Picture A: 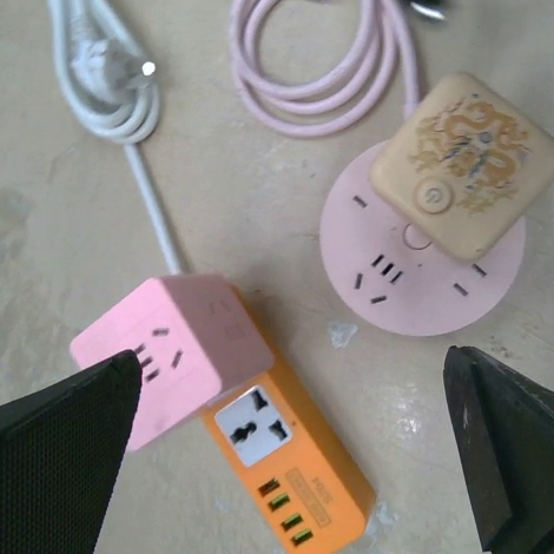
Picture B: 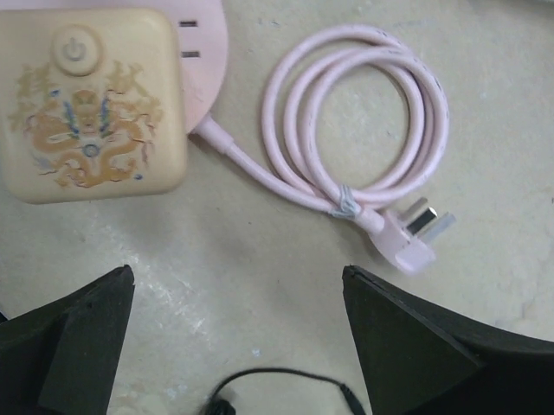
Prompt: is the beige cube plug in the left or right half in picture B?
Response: Left

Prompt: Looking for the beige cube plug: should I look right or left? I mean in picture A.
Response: Right

